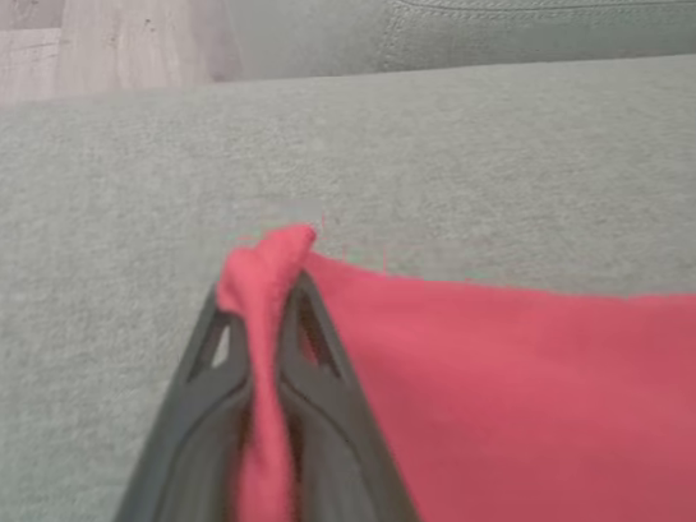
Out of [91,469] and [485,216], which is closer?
[91,469]

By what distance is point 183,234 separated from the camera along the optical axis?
192 millimetres

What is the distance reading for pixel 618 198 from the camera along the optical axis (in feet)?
0.74

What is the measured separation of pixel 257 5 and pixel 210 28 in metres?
0.43

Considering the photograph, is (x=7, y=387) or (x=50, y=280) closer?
(x=7, y=387)

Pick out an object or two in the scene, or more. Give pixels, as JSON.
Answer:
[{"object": "red fabric", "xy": [657, 439]}]

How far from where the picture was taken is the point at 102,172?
21.3cm

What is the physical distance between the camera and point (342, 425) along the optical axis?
7.4 centimetres

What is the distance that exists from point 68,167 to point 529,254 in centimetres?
16.0

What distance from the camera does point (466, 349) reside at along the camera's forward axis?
161 millimetres

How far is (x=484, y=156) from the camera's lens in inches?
9.48

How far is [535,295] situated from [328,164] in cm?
8.7

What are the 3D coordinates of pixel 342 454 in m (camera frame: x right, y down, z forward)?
(-0.001, 0.022, 0.071)

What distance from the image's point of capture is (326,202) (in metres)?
0.21

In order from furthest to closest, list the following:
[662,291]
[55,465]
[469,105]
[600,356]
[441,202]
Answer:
1. [469,105]
2. [441,202]
3. [662,291]
4. [600,356]
5. [55,465]

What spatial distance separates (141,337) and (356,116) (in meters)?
0.14

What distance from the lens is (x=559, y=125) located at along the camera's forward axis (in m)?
0.27

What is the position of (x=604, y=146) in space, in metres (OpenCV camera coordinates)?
(0.098, -0.045, 0.254)
